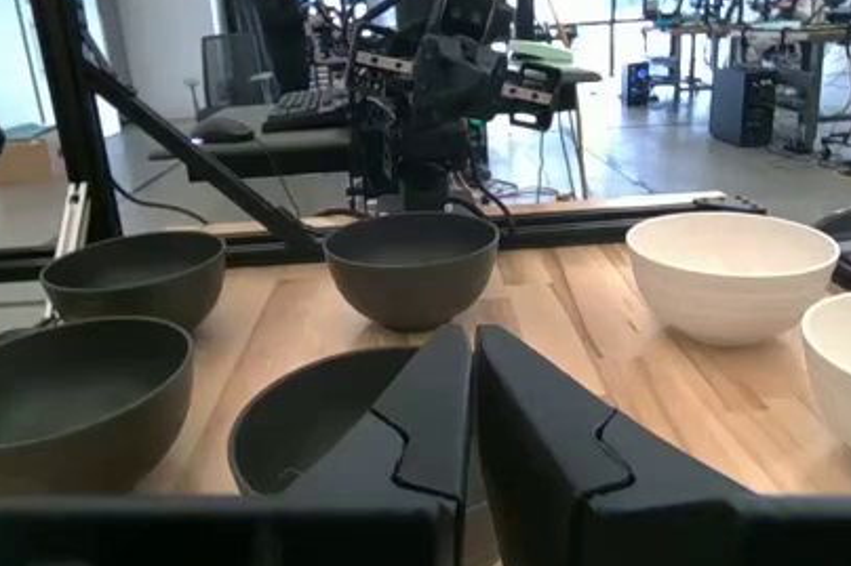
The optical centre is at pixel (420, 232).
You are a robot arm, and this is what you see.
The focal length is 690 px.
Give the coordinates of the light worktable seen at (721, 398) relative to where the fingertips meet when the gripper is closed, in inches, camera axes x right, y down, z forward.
7.7, 3.6, 13.7
